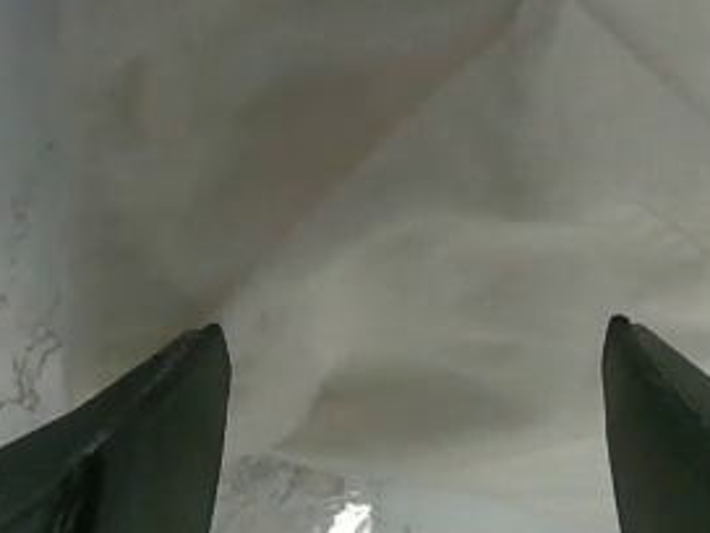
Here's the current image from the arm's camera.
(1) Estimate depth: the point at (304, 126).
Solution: 164 millimeters
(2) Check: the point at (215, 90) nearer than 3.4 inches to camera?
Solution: No
